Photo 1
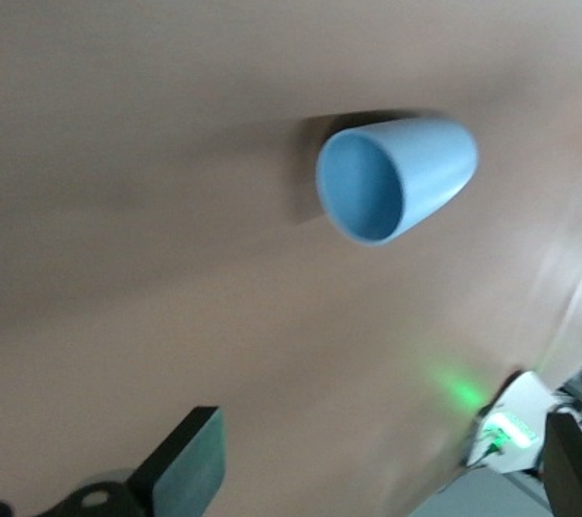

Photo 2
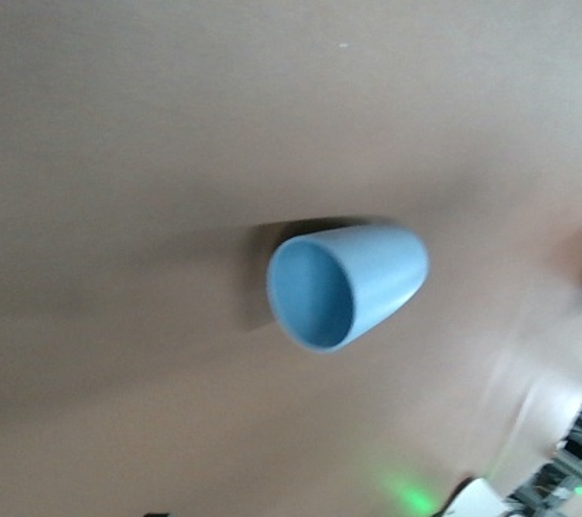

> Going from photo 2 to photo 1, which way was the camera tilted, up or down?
down
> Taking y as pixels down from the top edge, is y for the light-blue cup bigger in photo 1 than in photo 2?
no
